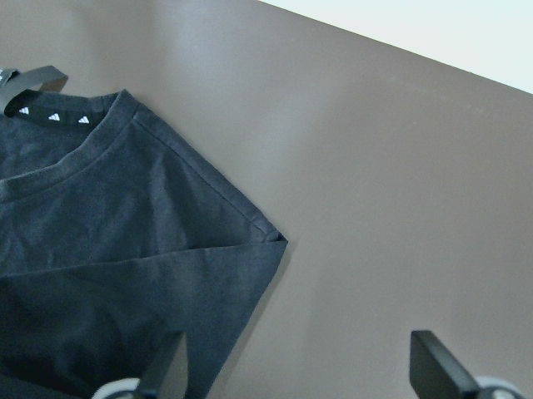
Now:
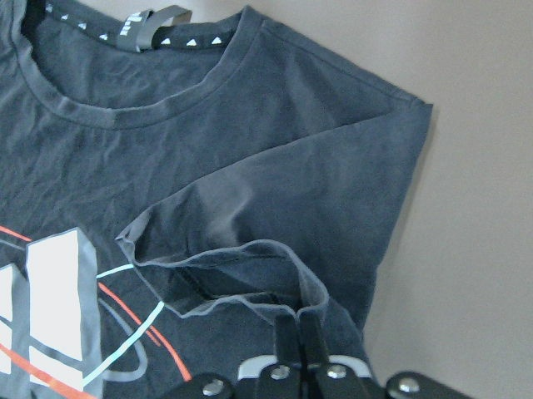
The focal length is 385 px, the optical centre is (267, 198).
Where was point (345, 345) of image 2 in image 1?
out of view
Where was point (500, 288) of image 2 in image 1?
out of view
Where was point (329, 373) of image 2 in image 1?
out of view
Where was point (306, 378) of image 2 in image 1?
out of view
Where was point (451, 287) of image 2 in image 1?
out of view
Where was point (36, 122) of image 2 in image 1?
out of view
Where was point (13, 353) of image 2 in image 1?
out of view
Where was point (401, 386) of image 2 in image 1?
out of view
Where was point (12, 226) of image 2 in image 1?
out of view
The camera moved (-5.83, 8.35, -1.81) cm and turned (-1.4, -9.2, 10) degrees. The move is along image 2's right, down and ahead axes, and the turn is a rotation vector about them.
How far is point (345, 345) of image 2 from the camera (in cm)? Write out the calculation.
Match in image 1: out of view, so can't triangulate
Depth ~ 18.7 cm
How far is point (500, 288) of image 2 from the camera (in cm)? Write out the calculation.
Match in image 1: out of view, so can't triangulate
Depth ~ 22.5 cm
